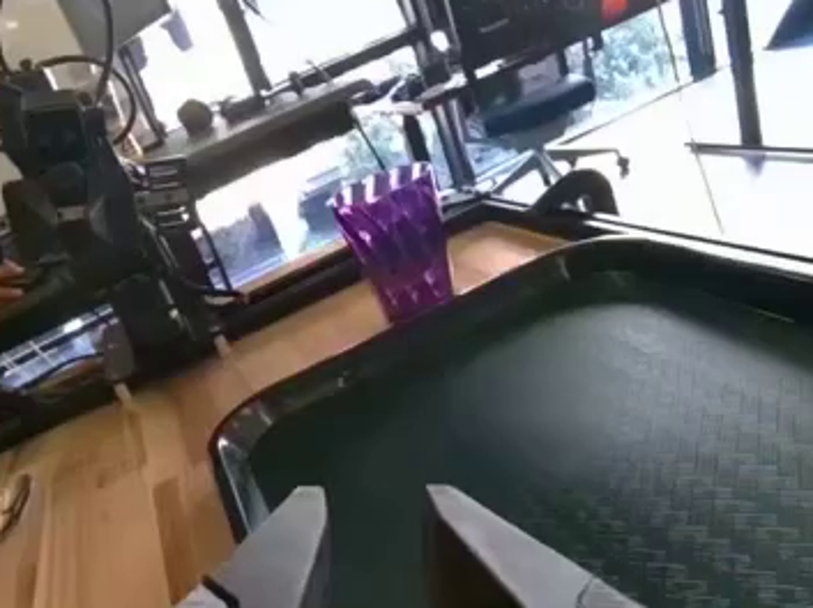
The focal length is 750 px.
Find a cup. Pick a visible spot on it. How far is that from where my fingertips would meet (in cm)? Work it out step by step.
Where the fingertips would meet: at (383, 516), depth: about 10.9 cm
Cup: at (385, 206), depth: about 58.3 cm
Ahead = object depth - fingertip depth = 58.3 - 10.9 = 47.4 cm
Right of the fingertips: about 4.8 cm
Down from the fingertips: about -16.2 cm
Straight-line distance = sqrt(ahead^2 + right^2 + down^2) = sqrt(47.4^2 + 4.8^2 + (-16.2)^2) = 50.3 cm
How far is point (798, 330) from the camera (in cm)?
41.1
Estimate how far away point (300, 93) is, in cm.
122.0
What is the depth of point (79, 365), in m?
0.81
